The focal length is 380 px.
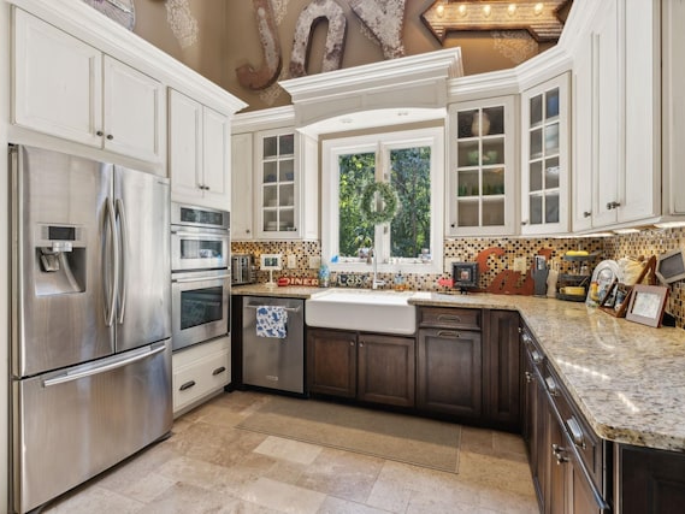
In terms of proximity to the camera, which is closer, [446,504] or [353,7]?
[446,504]

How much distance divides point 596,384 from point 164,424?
8.22 feet

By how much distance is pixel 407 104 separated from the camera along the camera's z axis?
3.03 meters

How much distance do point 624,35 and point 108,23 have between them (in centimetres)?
259

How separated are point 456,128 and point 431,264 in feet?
3.85

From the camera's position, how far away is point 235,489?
207 centimetres

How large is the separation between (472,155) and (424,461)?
7.35 feet

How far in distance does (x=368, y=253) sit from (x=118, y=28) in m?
2.54

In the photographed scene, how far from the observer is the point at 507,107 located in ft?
9.61

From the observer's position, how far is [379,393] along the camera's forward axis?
2972 mm

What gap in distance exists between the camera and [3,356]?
175 centimetres

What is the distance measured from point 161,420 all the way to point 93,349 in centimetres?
76

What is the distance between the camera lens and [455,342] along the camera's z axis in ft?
9.07

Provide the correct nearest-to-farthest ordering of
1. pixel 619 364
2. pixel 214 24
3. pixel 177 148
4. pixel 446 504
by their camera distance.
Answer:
pixel 619 364
pixel 446 504
pixel 177 148
pixel 214 24

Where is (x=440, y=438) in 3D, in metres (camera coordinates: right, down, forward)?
(0.66, 1.23, 2.61)

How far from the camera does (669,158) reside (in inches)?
51.8

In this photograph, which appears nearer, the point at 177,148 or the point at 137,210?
the point at 137,210

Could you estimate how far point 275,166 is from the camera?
3770 millimetres

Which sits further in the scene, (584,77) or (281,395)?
(281,395)

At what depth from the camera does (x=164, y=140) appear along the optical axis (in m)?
2.67

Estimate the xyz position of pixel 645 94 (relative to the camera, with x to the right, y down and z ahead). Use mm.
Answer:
(1097, -588, 1409)

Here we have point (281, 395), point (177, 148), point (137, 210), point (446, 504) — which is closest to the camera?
point (446, 504)

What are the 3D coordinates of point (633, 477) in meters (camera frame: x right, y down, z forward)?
(0.63, 0.48, 0.84)
